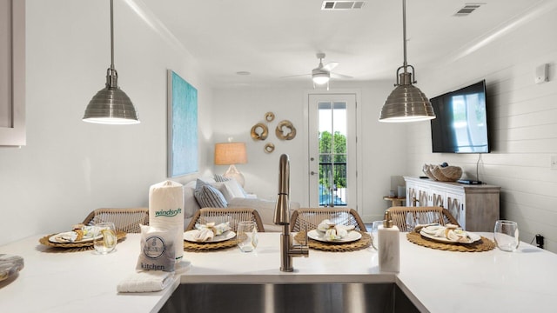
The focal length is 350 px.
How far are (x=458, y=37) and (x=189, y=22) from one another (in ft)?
9.38

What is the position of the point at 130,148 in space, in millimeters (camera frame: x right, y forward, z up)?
(-1177, 2791, 66)

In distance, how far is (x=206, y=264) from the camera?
1.25 metres

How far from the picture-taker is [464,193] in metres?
3.50

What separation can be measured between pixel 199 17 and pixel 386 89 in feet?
13.0

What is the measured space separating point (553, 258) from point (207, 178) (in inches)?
151

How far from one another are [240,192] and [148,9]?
2536mm

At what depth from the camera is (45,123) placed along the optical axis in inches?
71.9

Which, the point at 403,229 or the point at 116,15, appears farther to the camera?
the point at 116,15

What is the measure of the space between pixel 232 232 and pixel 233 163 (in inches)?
162

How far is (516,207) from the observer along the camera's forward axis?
3.41m

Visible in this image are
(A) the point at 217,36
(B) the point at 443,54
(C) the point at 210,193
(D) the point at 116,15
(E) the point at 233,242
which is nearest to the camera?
(E) the point at 233,242

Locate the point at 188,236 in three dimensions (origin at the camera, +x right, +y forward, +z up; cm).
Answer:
(-39, 152, -34)

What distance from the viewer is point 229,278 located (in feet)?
3.73

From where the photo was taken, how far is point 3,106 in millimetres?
1107

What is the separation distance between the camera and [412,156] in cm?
591

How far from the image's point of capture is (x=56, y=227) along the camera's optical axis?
1.92 metres

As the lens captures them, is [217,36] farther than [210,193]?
Yes

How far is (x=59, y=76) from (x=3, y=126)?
96 centimetres

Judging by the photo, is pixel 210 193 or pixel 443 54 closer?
pixel 210 193

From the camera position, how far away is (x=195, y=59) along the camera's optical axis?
4.60 meters

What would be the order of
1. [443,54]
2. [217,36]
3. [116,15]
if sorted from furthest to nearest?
1. [443,54]
2. [217,36]
3. [116,15]

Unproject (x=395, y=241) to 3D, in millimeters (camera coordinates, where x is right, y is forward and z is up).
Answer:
(380, 1142, -275)
